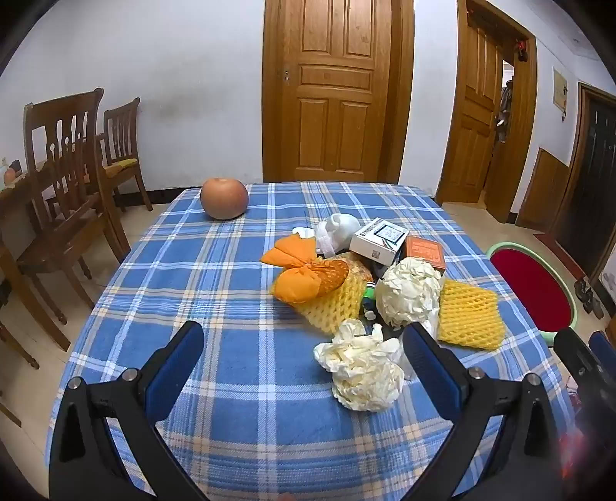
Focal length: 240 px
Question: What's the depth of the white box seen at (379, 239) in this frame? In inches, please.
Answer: Maybe 9.5 in.

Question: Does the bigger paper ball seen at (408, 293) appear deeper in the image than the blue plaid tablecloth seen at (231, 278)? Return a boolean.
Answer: False

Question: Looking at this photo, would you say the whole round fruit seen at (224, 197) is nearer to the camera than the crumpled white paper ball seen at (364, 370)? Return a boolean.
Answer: False

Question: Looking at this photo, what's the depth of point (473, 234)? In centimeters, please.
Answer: It's 149.4 cm away.

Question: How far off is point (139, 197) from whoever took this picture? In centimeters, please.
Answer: It's roughly 163.9 cm from the lens.

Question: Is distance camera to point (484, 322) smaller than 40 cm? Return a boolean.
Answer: True

